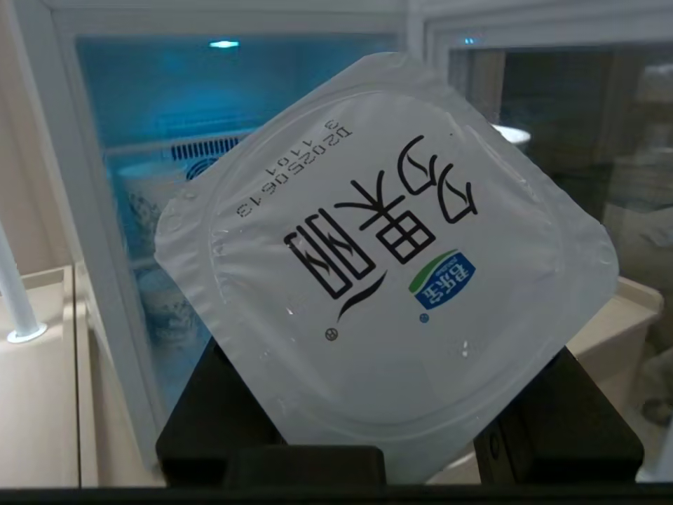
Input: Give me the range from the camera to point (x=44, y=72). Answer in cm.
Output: 31.5cm
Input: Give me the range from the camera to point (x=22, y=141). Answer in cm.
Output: 81.9cm
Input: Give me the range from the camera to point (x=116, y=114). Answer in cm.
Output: 54.4cm
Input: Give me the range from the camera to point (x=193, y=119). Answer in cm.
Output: 59.4cm
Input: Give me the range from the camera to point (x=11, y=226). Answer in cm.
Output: 85.3cm
